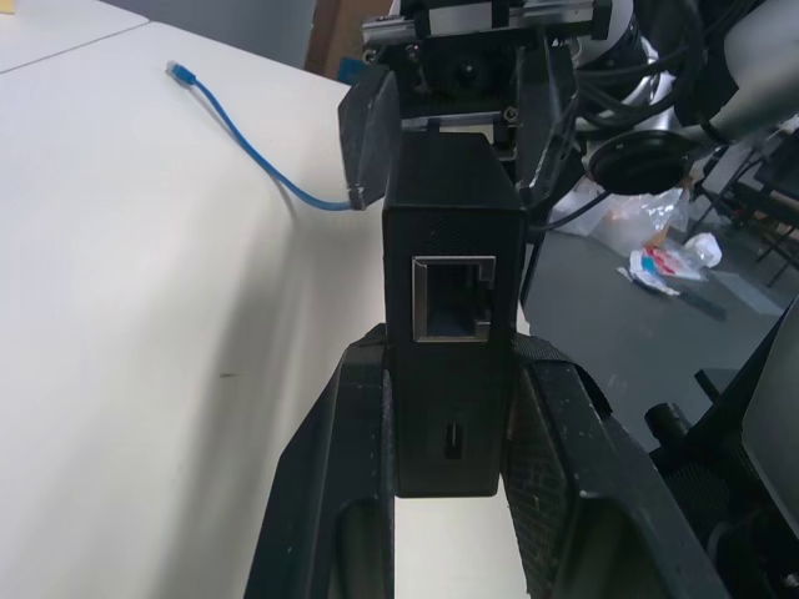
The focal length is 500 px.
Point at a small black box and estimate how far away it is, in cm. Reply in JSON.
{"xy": [453, 215], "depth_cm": 7.5}
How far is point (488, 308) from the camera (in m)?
0.080
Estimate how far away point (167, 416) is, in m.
0.184
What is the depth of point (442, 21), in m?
0.145
